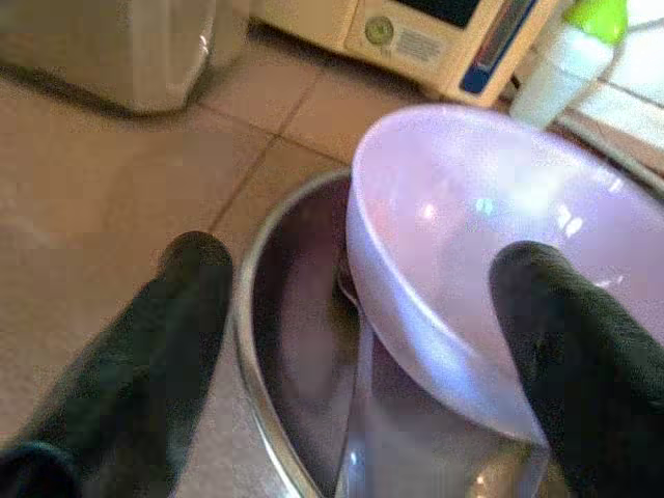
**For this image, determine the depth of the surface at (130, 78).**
0.20 meters

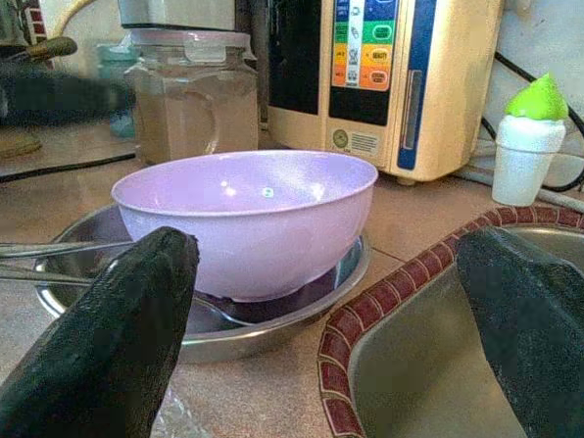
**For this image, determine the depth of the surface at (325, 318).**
0.22 meters

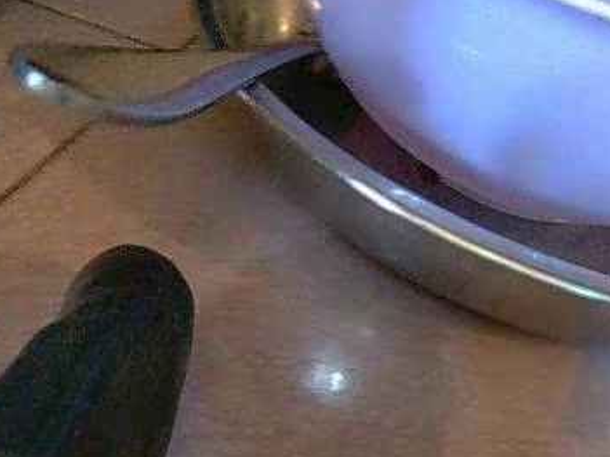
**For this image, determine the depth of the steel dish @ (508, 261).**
0.11 meters

